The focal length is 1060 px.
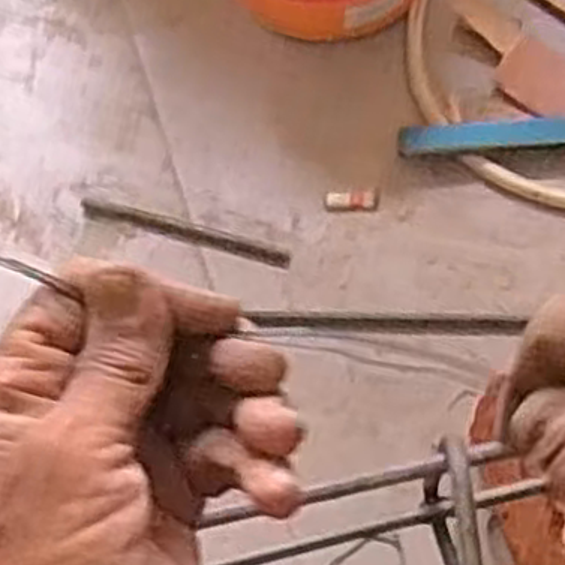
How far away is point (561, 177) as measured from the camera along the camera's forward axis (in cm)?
69.1

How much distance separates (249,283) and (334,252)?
59 millimetres

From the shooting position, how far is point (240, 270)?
67.5cm

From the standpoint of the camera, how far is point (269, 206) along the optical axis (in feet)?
2.282

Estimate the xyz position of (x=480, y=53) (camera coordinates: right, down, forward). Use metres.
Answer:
(0.139, -0.161, 0.736)

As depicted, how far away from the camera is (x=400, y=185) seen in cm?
69.5

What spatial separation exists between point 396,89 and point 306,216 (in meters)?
0.116

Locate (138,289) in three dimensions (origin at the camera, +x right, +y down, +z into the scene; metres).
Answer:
(-0.039, 0.002, 0.292)

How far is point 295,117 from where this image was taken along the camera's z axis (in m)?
0.720

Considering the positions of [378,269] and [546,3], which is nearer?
[378,269]

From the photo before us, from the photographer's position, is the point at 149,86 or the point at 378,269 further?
the point at 149,86

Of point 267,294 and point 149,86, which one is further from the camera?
point 149,86

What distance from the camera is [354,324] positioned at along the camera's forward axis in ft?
2.163

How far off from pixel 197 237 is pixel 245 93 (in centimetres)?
11.4

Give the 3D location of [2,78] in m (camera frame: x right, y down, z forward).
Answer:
(-0.198, -0.144, 0.747)

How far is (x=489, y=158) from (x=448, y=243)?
68 mm

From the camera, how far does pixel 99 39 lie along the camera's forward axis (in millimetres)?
761

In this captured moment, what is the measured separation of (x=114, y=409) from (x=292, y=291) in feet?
1.293

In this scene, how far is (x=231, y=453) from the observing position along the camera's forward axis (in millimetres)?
295

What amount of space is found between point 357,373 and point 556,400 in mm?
354

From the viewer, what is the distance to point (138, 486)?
0.274 meters
